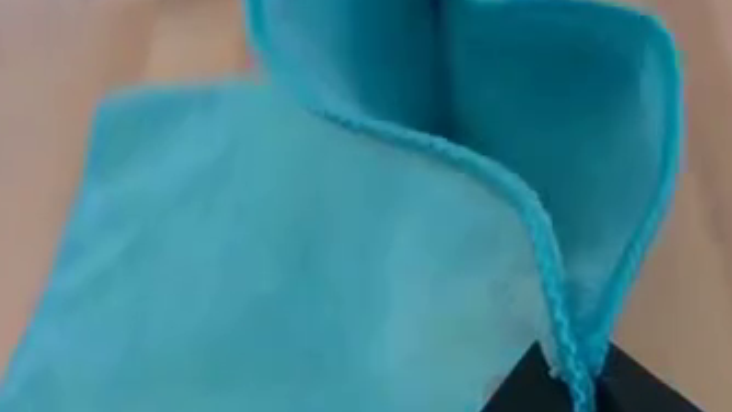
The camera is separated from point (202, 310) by 10.9 in.
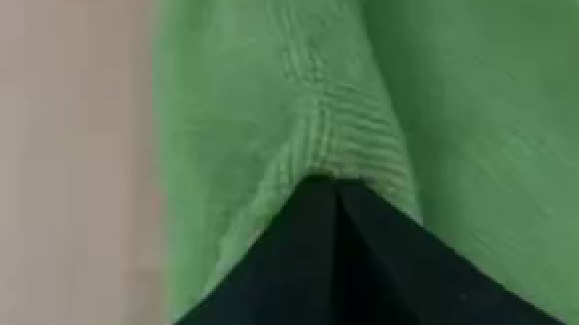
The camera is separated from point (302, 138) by 4.4 in.
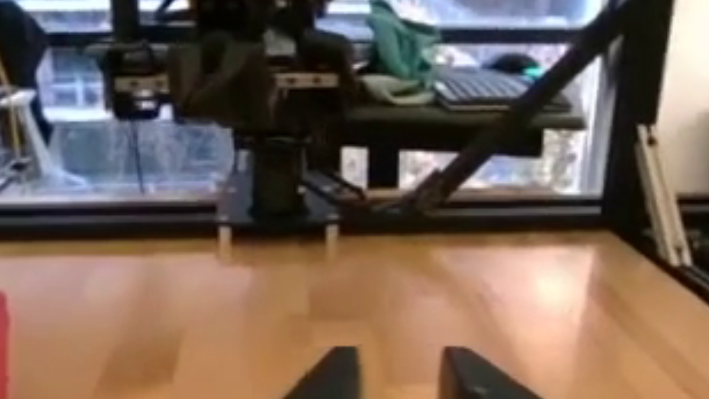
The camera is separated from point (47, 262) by 27.1 in.
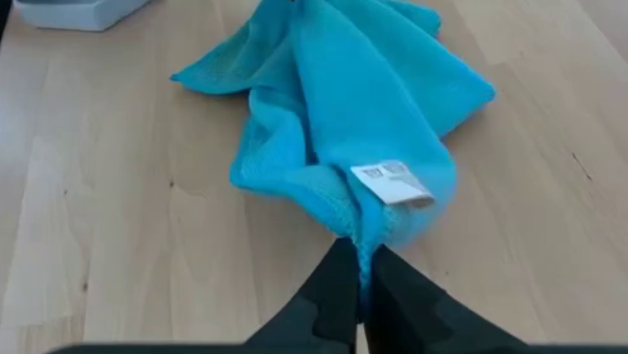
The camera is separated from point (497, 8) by 13.0 in.
